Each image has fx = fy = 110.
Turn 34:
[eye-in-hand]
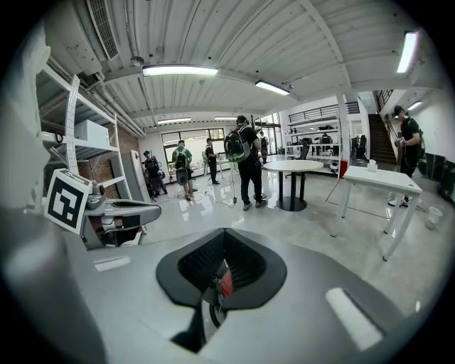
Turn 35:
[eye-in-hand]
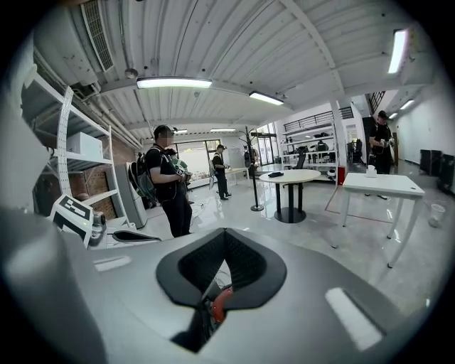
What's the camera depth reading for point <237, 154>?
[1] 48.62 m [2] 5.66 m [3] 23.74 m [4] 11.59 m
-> [2] 5.66 m
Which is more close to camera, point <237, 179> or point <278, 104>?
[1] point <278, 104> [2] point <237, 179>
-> [1] point <278, 104>
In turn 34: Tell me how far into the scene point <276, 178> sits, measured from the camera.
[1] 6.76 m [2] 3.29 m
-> [2] 3.29 m
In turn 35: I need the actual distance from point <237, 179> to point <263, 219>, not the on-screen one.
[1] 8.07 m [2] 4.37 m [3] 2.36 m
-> [2] 4.37 m
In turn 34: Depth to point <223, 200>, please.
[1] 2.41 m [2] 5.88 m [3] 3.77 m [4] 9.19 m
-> [1] 2.41 m
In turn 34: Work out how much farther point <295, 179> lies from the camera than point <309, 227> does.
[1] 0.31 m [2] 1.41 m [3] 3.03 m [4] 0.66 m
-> [1] 0.31 m
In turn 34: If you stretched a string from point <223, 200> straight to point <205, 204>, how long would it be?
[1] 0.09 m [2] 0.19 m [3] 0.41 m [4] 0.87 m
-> [3] 0.41 m
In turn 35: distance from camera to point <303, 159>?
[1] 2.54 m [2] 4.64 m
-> [1] 2.54 m
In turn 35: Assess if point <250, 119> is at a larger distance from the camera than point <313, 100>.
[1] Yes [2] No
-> [1] Yes
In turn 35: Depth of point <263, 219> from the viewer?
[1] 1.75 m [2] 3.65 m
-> [1] 1.75 m
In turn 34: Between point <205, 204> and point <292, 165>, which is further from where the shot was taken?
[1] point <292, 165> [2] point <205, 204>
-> [2] point <205, 204>
